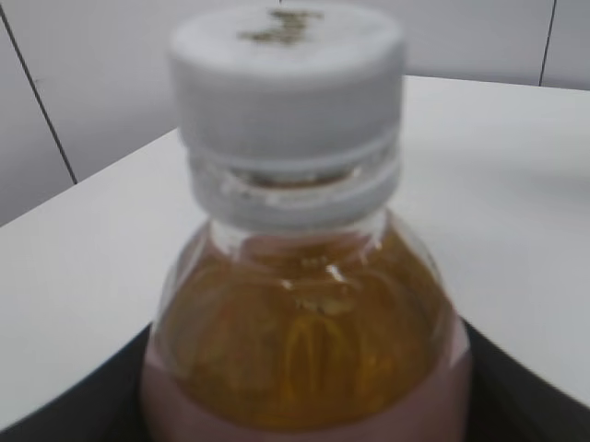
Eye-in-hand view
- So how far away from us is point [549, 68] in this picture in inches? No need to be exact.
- 21 inches.
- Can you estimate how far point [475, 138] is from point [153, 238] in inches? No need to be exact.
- 12 inches.
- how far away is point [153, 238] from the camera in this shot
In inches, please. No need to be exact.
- 14 inches.
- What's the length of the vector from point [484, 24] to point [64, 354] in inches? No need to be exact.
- 22 inches.
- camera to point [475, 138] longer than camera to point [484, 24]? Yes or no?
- No.
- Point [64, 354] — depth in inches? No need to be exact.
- 11 inches.
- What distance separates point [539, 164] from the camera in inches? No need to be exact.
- 15 inches.
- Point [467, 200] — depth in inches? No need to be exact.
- 14 inches.
